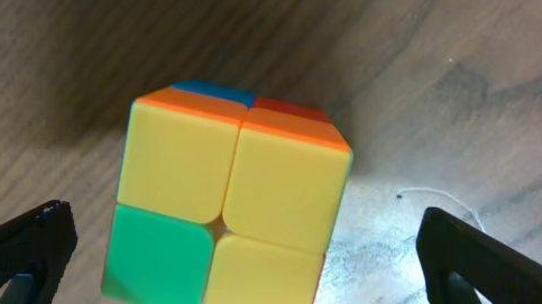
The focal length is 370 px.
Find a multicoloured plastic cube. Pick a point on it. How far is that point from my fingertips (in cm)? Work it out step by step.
Where the fingertips would meet: at (240, 234), depth ≈ 9.5 cm
Multicoloured plastic cube: at (238, 157), depth ≈ 7.9 cm
Ahead = object depth - fingertip depth = 7.9 - 9.5 = -1.6 cm
Right of the fingertips ≈ 0.0 cm
Down from the fingertips ≈ -2.2 cm
Total distance = sqrt(ahead^2 + right^2 + down^2) = sqrt((-1.6)^2 + 0.0^2 + (-2.2)^2) = 2.7 cm
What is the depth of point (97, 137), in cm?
13.5
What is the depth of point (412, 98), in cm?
12.1
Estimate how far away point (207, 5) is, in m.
0.124
